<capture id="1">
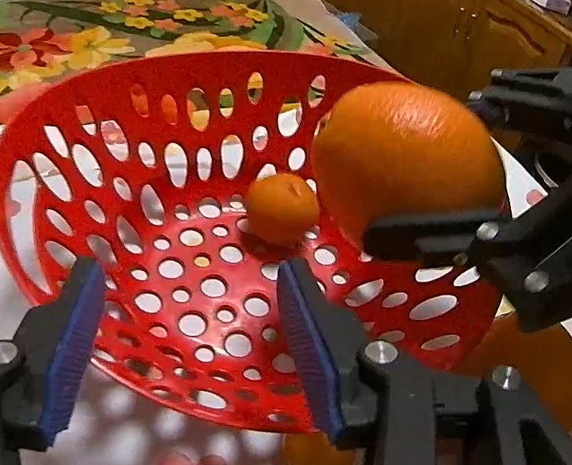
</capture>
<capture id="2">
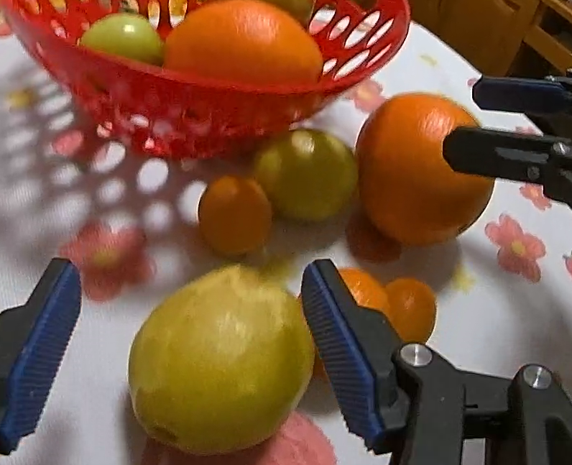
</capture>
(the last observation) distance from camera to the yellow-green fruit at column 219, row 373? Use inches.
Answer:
about 4.8 inches
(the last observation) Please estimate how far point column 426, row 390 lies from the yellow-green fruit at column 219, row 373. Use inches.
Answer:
about 2.5 inches
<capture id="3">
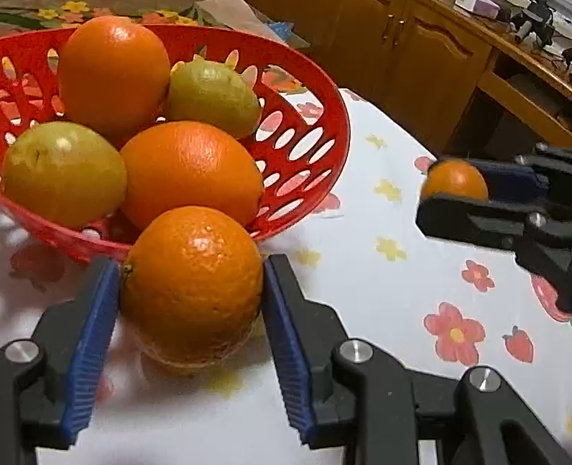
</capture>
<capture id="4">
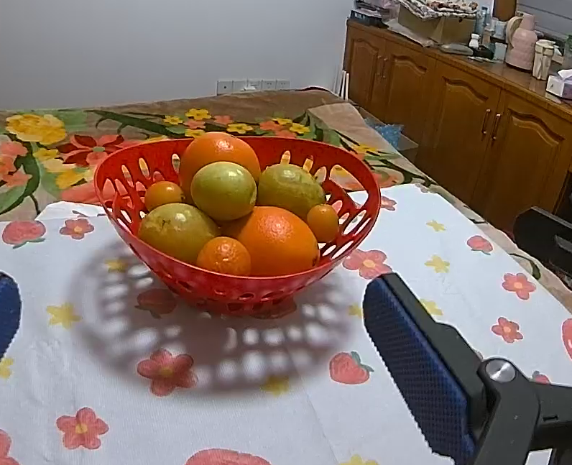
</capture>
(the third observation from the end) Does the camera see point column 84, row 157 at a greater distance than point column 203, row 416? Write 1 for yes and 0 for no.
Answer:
1
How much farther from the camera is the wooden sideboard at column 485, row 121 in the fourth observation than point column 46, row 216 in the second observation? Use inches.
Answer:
53.4 inches
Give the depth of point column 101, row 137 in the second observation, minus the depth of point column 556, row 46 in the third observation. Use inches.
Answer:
-41.0 inches
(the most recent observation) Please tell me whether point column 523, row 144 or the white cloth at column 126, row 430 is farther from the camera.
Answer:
point column 523, row 144
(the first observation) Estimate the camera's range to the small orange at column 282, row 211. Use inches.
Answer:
about 10.0 inches
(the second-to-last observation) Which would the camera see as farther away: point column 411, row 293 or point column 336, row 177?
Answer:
point column 411, row 293
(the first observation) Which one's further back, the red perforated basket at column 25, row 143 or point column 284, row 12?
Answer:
point column 284, row 12
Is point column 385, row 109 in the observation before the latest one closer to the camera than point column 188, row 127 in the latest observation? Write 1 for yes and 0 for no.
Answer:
0
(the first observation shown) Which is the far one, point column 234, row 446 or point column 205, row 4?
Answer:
point column 205, row 4
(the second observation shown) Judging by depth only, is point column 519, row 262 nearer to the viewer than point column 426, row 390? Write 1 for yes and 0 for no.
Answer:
0
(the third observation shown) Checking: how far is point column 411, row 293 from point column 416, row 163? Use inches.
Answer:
about 6.9 inches
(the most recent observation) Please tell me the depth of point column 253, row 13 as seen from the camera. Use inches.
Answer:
about 80.4 inches
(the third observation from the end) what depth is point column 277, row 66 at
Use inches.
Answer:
about 8.3 inches
